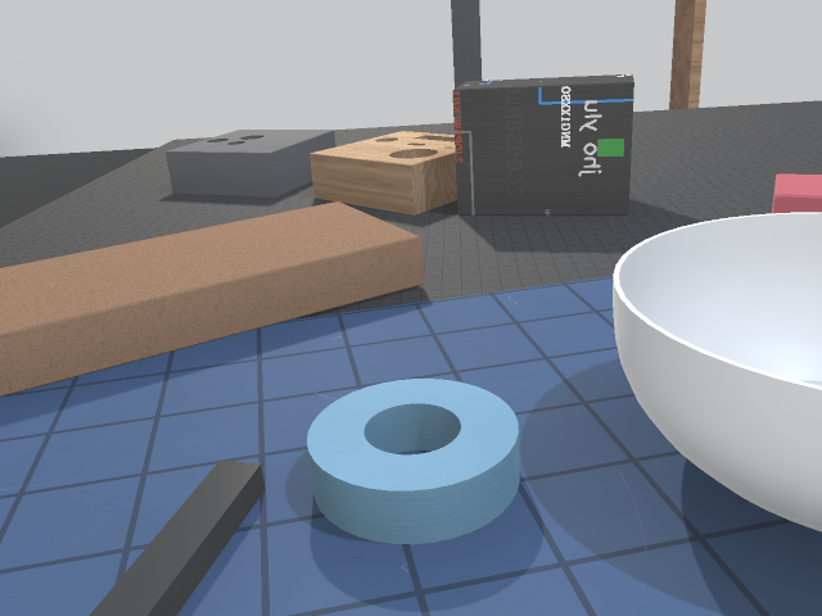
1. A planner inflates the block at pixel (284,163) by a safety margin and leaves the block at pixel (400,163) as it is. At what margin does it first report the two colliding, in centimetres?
3.7cm
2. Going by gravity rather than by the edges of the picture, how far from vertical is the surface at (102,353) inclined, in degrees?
0 degrees
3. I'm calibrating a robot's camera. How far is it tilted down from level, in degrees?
22 degrees
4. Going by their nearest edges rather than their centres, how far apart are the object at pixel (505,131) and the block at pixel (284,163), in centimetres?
17.1cm
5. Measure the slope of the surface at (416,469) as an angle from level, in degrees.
0 degrees
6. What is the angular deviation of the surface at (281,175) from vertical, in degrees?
0 degrees
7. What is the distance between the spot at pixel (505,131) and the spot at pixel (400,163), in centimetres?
8.4cm
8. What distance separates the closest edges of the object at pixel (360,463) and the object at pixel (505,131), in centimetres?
29.5cm
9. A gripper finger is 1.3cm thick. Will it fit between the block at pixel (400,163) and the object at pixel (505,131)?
no
